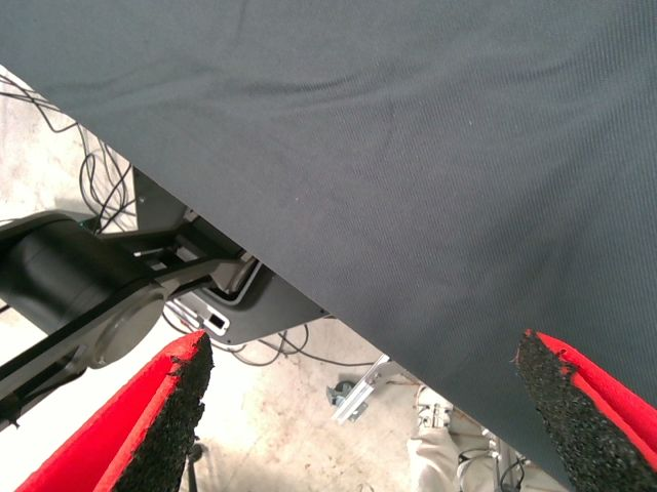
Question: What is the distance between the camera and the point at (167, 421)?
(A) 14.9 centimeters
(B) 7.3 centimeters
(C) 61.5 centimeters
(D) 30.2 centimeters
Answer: B

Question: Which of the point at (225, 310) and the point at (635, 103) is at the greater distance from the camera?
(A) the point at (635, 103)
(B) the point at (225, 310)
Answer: B

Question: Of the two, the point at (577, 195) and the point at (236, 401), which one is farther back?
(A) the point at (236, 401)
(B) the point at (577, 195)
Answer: A

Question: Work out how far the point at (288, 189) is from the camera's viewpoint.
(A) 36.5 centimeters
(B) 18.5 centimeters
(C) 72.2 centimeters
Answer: B

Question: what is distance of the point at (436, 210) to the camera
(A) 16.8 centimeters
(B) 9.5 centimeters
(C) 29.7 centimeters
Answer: A

